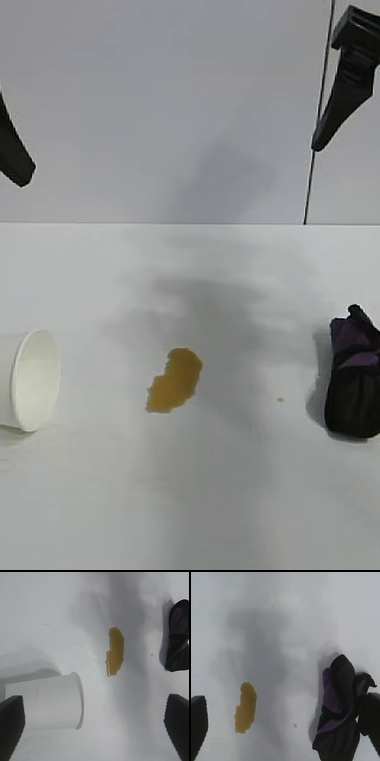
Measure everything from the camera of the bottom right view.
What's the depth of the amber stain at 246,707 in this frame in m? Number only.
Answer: 0.330
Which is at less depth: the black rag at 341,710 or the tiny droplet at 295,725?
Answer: black rag
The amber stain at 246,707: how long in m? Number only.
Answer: 0.077
